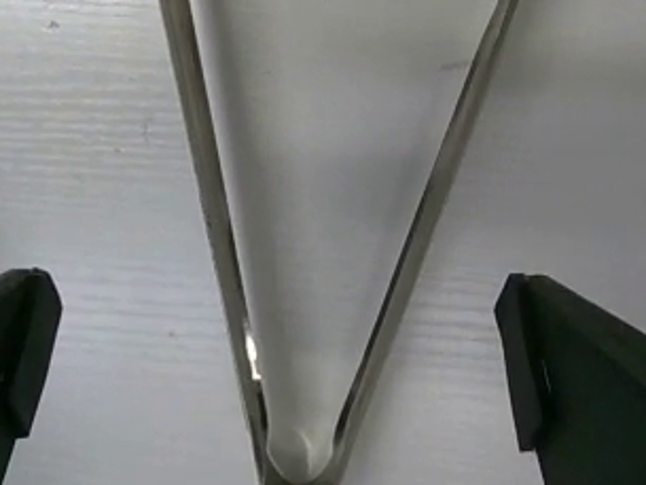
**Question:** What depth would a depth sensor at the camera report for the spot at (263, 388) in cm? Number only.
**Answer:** 25.3

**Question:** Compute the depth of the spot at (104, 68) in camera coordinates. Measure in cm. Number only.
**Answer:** 22.3

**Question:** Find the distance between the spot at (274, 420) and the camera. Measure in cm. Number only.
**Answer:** 25.6

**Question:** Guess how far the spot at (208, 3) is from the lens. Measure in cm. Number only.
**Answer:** 21.5

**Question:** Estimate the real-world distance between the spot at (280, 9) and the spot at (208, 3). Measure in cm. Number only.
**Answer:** 1.9

